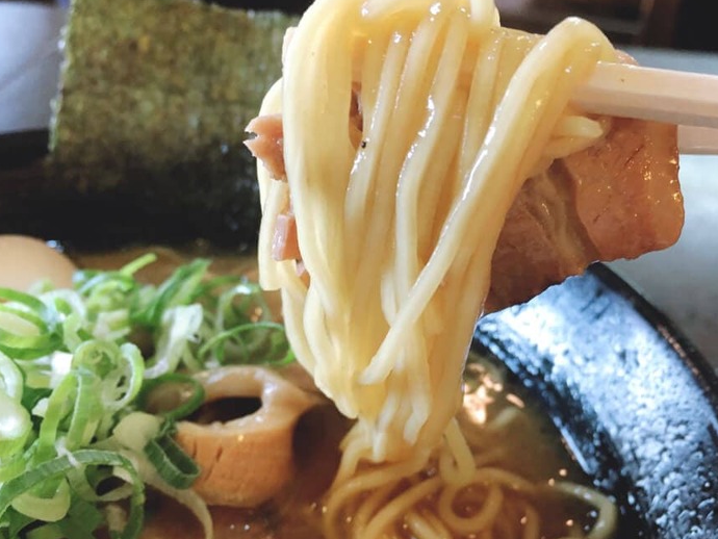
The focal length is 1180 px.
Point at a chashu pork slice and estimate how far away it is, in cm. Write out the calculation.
Position in the image: (556, 208)
Edge pixels: (281, 214), (681, 205)
Size in the image = sqrt((681 - 281)^2 + (214 - 205)^2) = 400 px
Real size ≈ 5.2 cm
Depth = focal length * real size / size in the image = 1180 * 5.2 / 400 = 15.3 cm
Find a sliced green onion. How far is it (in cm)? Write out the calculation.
Position in the image: (250, 345)
Edge pixels: (199, 350), (288, 342)
Size in the image = sqrt((288 - 199)^2 + (350 - 342)^2) = 89 px
Real size ≈ 1.6 cm
Depth = focal length * real size / size in the image = 1180 * 1.6 / 89 = 21.2 cm
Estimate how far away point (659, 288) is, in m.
0.260
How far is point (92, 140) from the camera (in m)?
0.240
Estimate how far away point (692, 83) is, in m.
0.148
